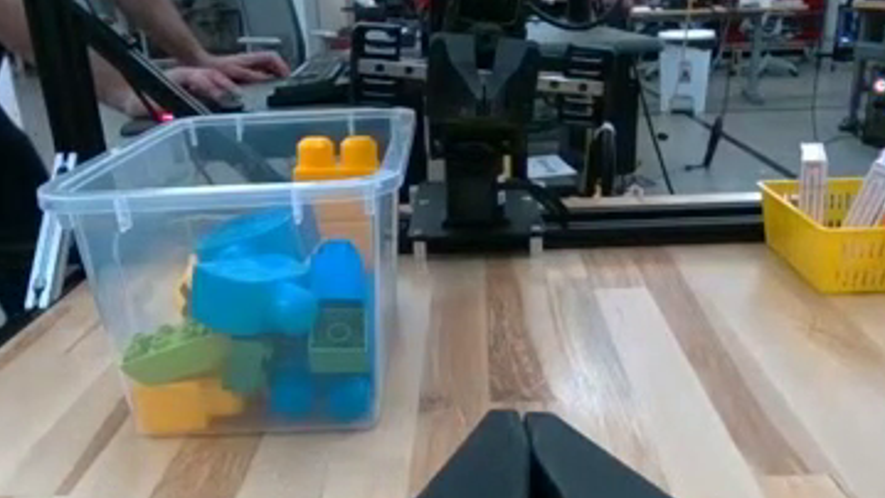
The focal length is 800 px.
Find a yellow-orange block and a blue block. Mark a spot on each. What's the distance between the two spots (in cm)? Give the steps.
Yellow-orange block: at (178, 410), depth ≈ 46.0 cm
Blue block: at (255, 302), depth ≈ 42.7 cm
Difference in the image plane ≈ 8.1 cm
Depth difference = 46.0 - 42.7 = 3.3 cm
Total distance = √(difference in the image plane² + depth difference²) = √(8.1² + 3.3²) = 8.7 cm
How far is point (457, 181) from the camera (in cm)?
73.9
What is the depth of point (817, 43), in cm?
488.5
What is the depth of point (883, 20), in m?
4.732
